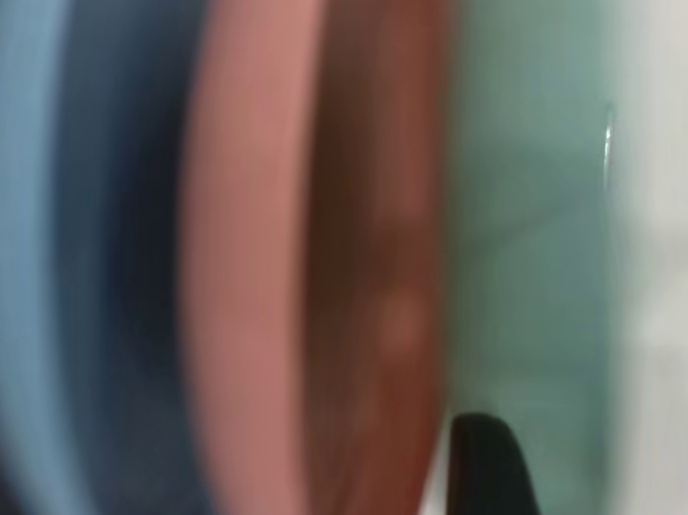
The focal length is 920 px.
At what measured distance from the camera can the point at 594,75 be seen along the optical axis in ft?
1.03

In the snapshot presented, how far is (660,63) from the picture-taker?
0.32m

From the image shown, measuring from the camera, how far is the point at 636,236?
1.044ft

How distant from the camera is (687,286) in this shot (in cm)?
31.8

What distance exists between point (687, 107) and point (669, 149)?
0.049ft

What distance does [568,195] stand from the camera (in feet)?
1.03

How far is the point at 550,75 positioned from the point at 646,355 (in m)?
0.10

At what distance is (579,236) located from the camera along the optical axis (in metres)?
0.32

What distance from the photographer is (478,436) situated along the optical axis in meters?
0.12

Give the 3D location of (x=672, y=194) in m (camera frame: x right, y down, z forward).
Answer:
(0.111, -0.021, 0.317)

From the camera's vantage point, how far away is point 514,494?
0.10m

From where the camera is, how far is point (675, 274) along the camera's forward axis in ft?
1.04

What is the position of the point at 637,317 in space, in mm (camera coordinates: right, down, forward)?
(101, 21, 321)

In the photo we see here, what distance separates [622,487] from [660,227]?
0.09 m

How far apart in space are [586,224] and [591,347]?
43 mm

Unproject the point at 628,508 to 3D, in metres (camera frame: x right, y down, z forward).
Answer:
(0.100, 0.088, 0.327)
